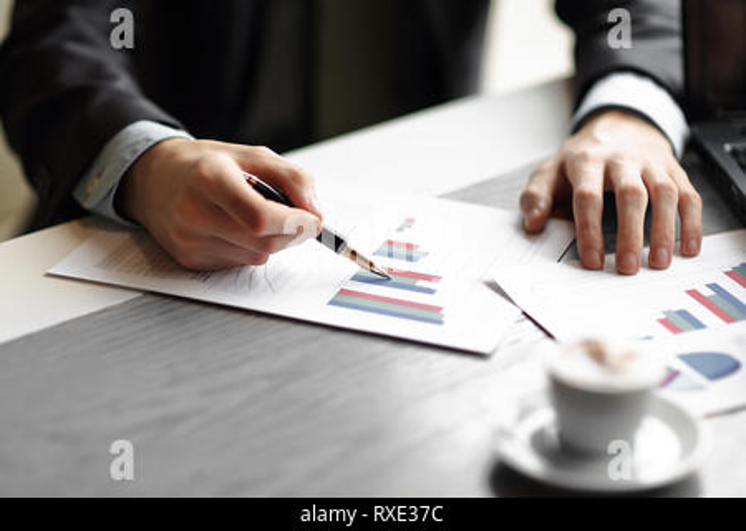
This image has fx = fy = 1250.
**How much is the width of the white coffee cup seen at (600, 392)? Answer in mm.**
Approximately 57 millimeters.

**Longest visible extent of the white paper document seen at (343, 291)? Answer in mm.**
Approximately 316 millimeters.

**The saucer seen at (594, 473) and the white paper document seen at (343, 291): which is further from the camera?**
The white paper document.

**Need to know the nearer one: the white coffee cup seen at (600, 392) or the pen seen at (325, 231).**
The white coffee cup.

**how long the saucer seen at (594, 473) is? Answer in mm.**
Approximately 101 millimeters.

